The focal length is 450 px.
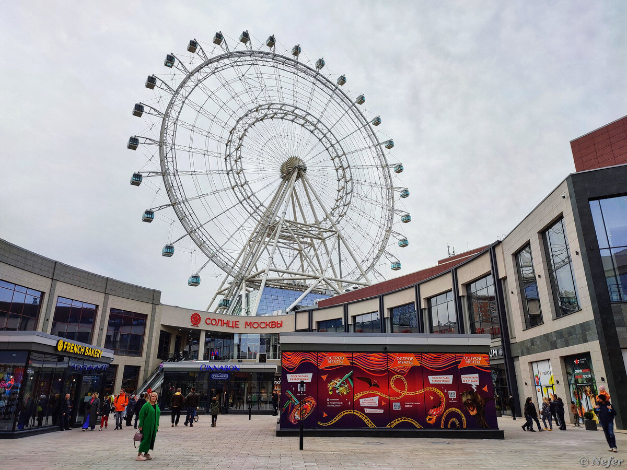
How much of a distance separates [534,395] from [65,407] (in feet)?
84.4

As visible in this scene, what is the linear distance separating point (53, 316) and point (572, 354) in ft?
121

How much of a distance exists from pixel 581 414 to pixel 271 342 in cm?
3626

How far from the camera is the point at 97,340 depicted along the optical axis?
133ft

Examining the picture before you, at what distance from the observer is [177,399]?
23797mm

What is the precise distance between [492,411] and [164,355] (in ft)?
127

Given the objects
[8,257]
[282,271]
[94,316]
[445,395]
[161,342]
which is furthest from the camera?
[282,271]

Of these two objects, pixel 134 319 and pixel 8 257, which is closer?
pixel 8 257

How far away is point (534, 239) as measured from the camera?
88.1 ft

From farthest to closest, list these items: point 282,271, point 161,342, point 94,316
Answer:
point 282,271 → point 161,342 → point 94,316

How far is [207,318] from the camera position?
169 feet

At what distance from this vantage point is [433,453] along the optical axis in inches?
563

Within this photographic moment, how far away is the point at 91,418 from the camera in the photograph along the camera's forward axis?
22.1 m

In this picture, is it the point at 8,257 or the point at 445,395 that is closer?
the point at 445,395

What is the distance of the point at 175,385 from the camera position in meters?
35.7

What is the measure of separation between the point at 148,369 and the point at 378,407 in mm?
32242

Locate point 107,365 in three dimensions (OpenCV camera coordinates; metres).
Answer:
(-12.29, 7.80, 26.61)

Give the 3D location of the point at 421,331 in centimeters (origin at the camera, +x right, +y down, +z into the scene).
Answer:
(980, 877, 4038)

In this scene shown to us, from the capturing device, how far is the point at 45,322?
3519 centimetres

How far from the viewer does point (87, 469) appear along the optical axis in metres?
11.0

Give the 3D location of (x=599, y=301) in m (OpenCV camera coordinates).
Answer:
(13.44, 3.10, 20.97)

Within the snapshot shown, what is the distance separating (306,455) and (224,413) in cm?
2437

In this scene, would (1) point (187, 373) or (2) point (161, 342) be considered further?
(2) point (161, 342)
